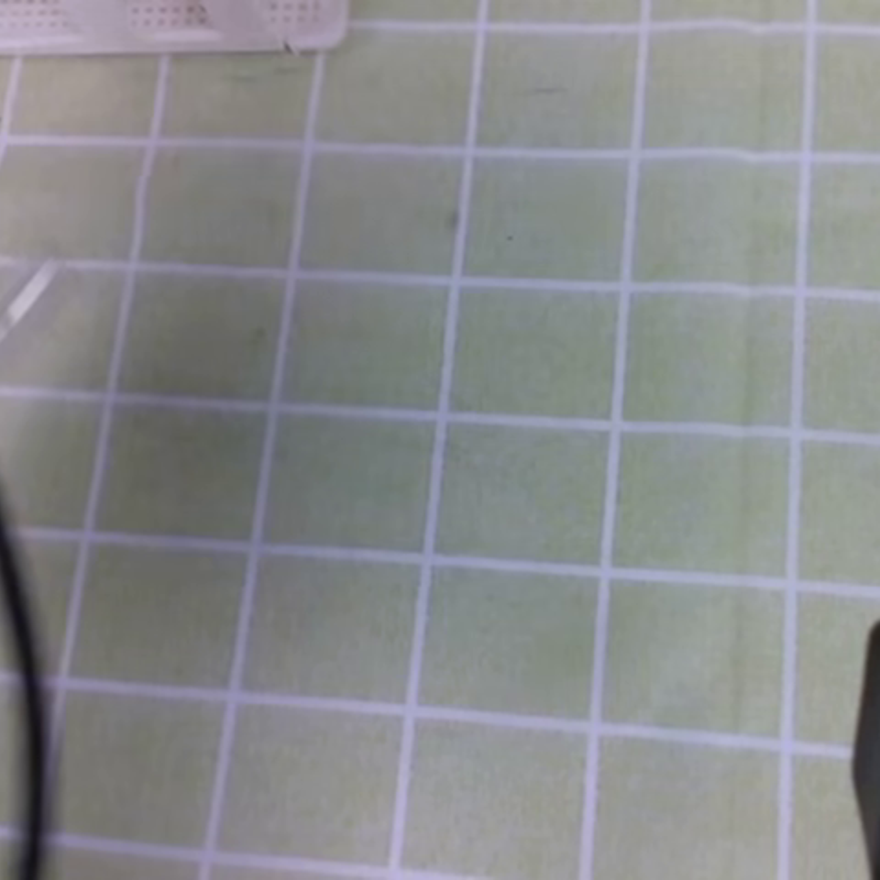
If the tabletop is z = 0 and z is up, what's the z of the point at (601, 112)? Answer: ~0.000 m
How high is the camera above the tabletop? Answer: ~0.288 m
